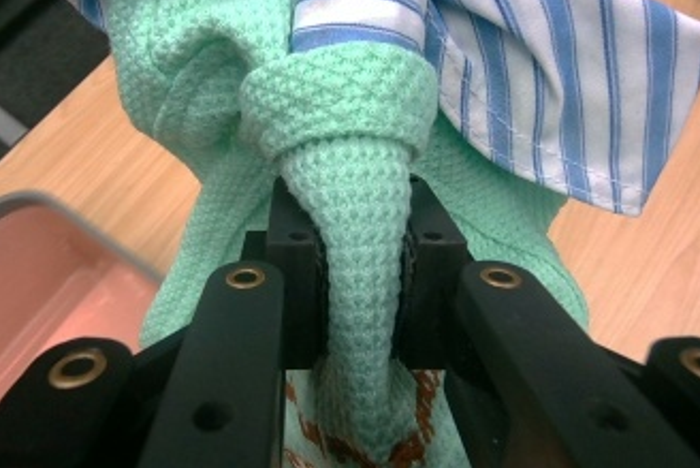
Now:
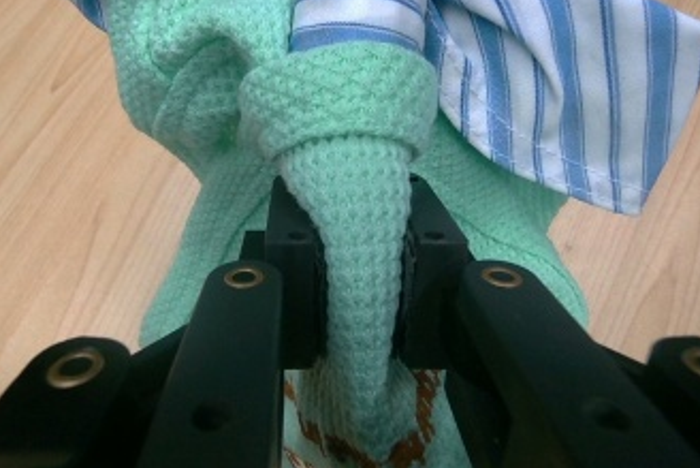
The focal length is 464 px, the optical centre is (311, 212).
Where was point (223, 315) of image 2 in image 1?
on the gripper
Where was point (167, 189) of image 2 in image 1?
hidden
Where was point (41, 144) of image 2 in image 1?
hidden
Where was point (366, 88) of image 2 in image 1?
moved
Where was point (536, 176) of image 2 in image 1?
moved
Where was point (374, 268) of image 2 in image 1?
moved
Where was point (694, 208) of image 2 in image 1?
out of view
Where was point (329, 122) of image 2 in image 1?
moved
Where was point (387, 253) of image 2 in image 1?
moved
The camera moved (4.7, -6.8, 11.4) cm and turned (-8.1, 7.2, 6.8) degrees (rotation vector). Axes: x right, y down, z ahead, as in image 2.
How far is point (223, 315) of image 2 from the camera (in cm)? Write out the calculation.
Same point in image 1: it moves with the camera, so can't triangulate
Estimated depth ≈ 6.6 cm
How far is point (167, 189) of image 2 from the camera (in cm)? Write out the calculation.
Same point in image 1: hidden, so can't triangulate
Estimated depth ≈ 21.5 cm
